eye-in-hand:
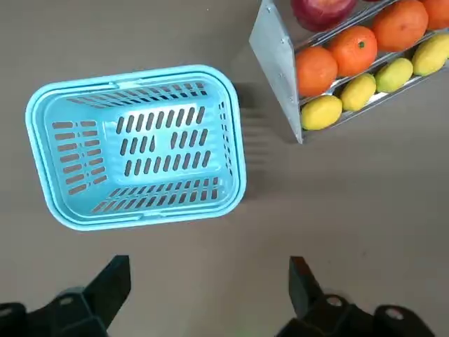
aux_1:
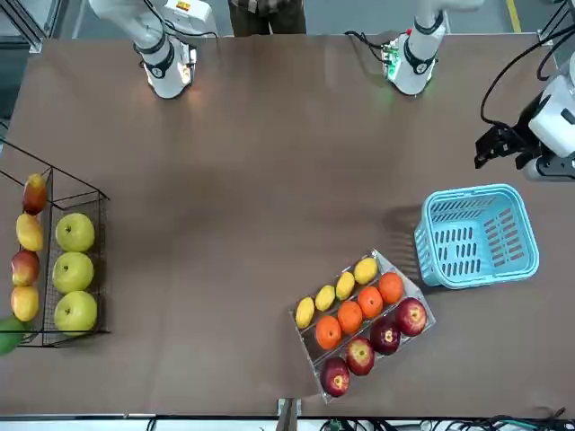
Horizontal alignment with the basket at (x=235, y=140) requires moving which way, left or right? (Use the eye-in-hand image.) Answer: Right
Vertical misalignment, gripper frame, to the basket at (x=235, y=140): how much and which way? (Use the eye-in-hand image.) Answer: 0.065 meters up
